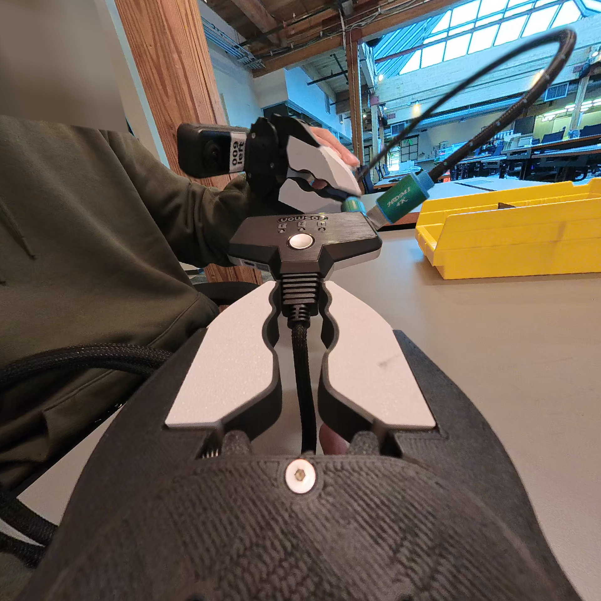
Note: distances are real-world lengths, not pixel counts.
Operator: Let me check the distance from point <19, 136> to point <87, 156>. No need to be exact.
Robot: 7 cm
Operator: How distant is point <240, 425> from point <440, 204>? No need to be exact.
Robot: 60 cm
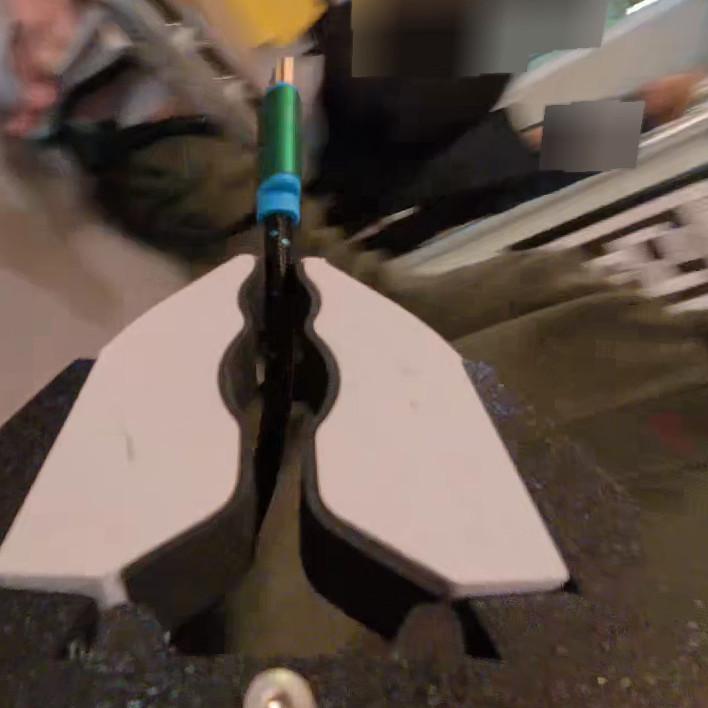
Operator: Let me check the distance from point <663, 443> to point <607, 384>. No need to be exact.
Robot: 5 cm
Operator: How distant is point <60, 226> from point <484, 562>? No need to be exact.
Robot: 36 cm
